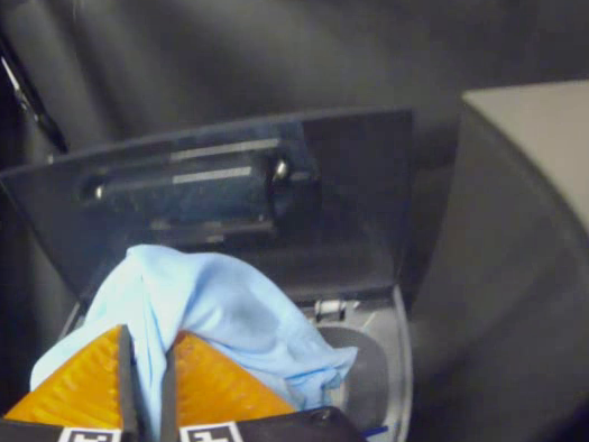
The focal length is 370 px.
### Is it more than 500 mm from the camera to the washing machine lid seen at (x=209, y=190)?
A. No
B. Yes
A

### Is it more than 150 mm from the camera to the spot at pixel (x=5, y=344)?
A. Yes
B. No
A

### Is it more than 1000 mm from the camera to the spot at pixel (x=399, y=64)?
A. No
B. Yes
A

